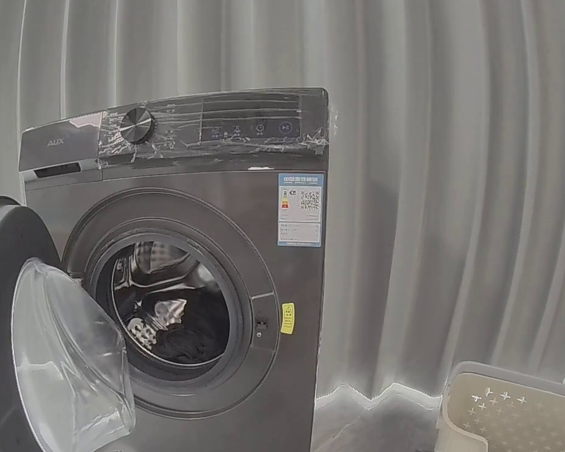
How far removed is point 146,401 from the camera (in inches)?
22.02

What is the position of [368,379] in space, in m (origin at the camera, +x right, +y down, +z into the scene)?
(0.297, 0.505, 0.962)

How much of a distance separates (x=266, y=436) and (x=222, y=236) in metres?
0.403

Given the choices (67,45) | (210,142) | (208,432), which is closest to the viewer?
(210,142)

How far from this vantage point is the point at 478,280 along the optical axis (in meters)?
0.899

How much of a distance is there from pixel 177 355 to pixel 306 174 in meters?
0.475

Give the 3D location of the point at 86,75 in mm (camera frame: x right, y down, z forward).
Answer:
(-613, -511, 892)

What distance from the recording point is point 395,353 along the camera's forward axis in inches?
38.08

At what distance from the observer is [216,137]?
18.56 inches

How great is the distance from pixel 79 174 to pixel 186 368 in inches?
17.35

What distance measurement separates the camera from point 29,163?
0.511m

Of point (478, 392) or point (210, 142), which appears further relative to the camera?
point (478, 392)

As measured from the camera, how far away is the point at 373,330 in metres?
0.952

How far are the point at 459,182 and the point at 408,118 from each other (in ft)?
0.787

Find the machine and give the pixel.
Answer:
[196, 278]

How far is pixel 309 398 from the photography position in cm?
51.5

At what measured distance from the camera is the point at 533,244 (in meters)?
0.869

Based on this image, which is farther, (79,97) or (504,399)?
(79,97)
